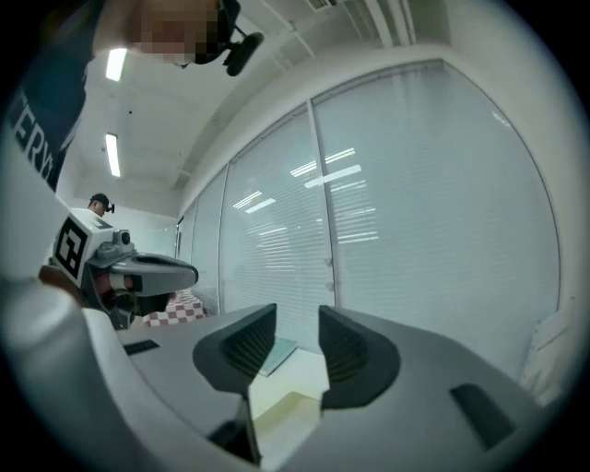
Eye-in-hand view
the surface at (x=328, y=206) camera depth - 0.64 m
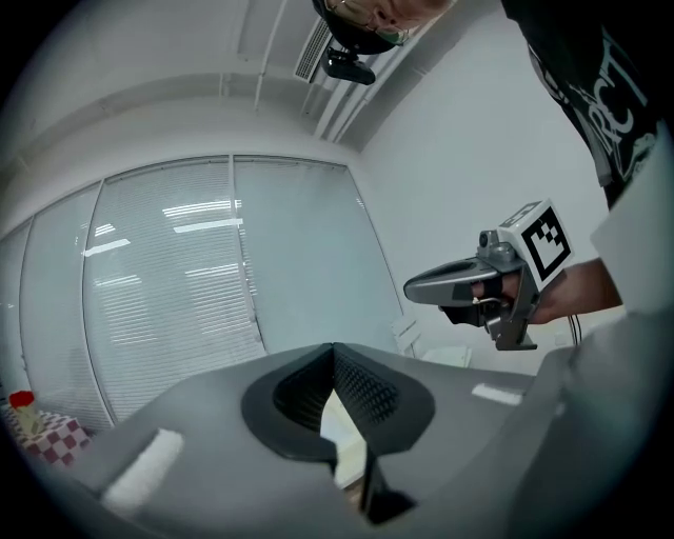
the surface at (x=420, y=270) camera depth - 1.18 m
